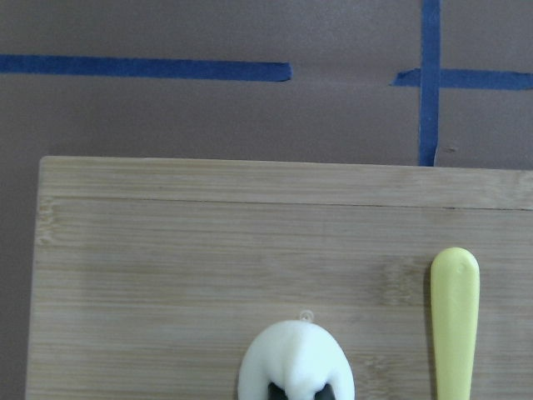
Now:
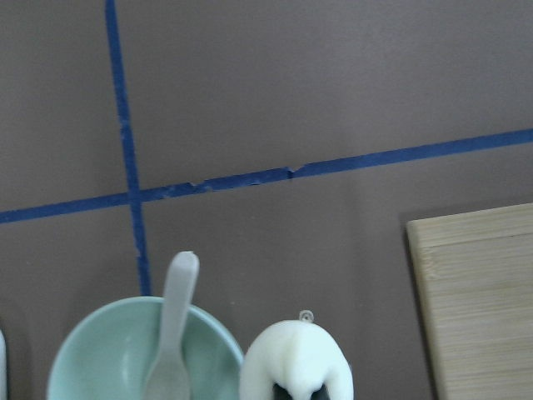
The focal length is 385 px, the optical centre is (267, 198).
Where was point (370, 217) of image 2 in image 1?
[7, 145]
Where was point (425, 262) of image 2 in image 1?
[41, 217]
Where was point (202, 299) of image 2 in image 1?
out of view
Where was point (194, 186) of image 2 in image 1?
out of view
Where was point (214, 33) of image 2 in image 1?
out of view
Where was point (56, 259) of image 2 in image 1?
out of view
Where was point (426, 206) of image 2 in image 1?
[87, 143]
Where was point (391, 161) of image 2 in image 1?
[55, 71]
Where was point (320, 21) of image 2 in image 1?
out of view
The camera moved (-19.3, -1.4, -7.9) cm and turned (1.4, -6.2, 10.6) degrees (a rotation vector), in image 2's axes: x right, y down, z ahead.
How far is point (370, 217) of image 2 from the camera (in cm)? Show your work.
Same point in image 1: (7, 145)
Lens distortion: small
Corrected for the turn = (7, 145) rotated by (-1.4, 6.2, -10.6) degrees = (60, 199)
Disparity in x = 60 - 370 = -310 px
Pixels from centre = 60 - 267 = -207 px
Depth = (focal length × move right - pixels from centre × move ahead) / disparity = (385 × (-19.3) - (-207) × (-7.9)) / (-310) = (-7430.5 - 1635.3) / (-310) = -9065.8 / (-310) = 29.2 cm
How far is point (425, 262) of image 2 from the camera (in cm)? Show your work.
Same point in image 1: (41, 217)
Lens distortion: small
Corrected for the turn = (41, 217) rotated by (-1.4, 6.2, -10.6) degrees = (101, 261)
Disparity in x = 101 - 425 = -324 px
Pixels from centre = 101 - 267 = -166 px
Depth = (focal length × move right - pixels from centre × move ahead) / disparity = (385 × (-19.3) - (-166) × (-7.9)) / (-324) = (-7430.5 - 1311.4) / (-324) = -8741.9 / (-324) = 27.0 cm
